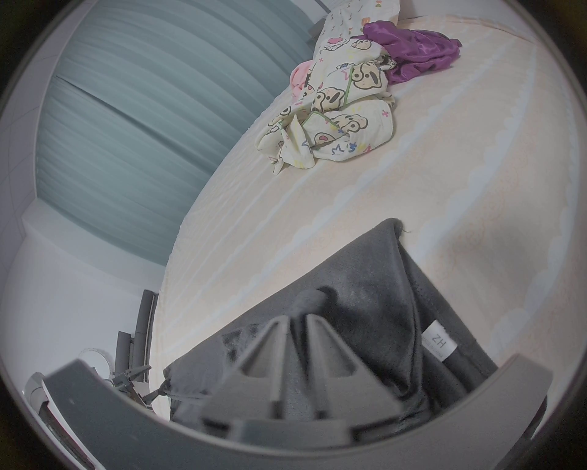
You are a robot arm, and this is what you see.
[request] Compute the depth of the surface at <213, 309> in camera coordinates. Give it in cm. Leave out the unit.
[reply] 23.5
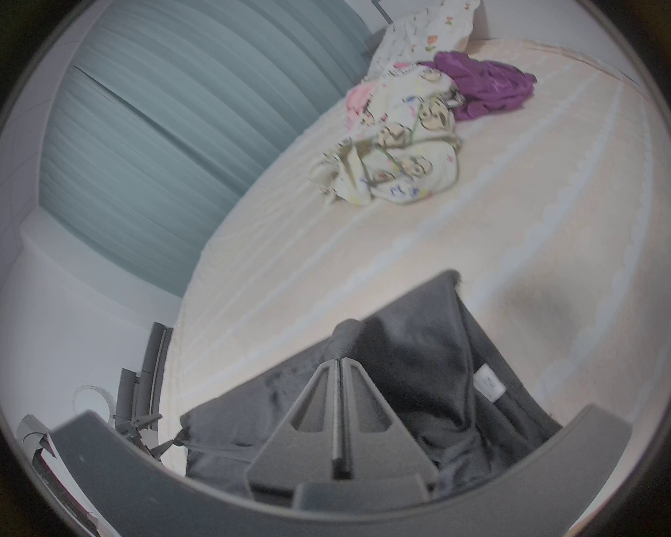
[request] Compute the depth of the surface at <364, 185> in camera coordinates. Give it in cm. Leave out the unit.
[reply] 21.2
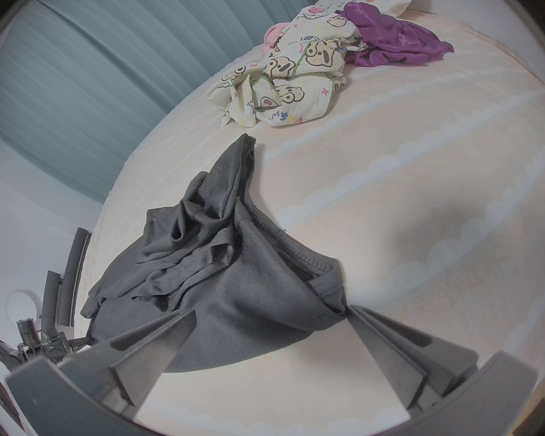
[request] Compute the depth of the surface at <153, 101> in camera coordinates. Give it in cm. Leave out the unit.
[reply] 102.8
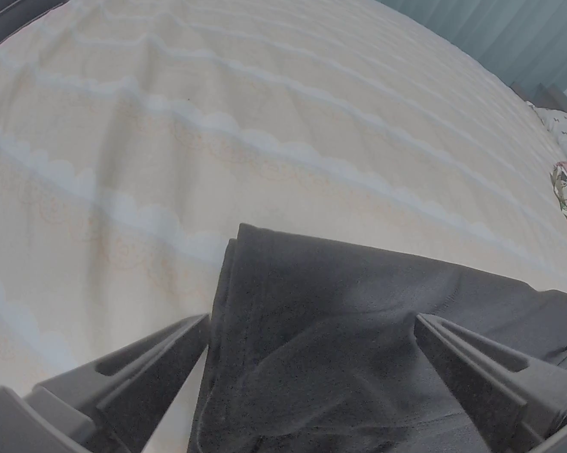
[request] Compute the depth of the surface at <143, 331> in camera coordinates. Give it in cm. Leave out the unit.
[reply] 8.4
